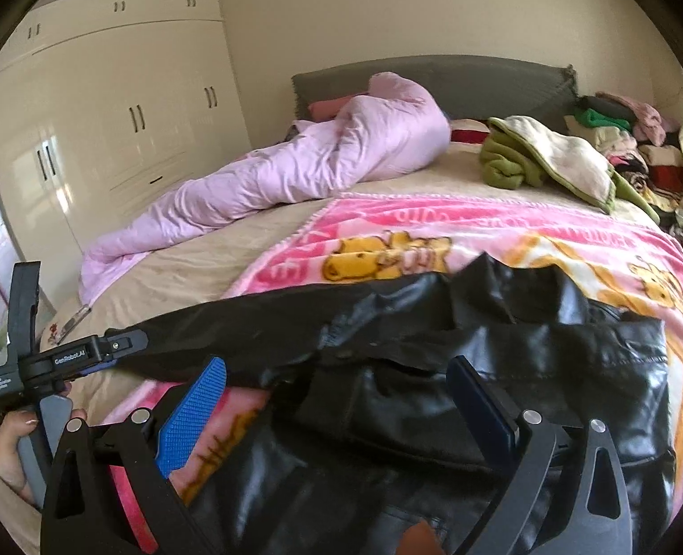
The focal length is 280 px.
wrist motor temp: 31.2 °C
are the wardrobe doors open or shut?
The wardrobe doors look shut.
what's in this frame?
A bedroom with a shiny black garment laid on a bed over a pink cartoon blanket, with a bunched lilac duvet, piled clothes and white wardrobes behind, and gripper jaws in the foreground.
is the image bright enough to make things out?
Yes, the room is lit well enough to see things clearly, though the picture looks a bit soft.
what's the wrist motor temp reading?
31.2 °C
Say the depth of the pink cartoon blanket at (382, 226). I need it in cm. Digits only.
52.6
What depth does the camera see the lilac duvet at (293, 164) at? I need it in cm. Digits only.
72.7
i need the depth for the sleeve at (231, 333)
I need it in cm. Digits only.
31.8
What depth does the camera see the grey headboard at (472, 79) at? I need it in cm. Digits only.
130.5
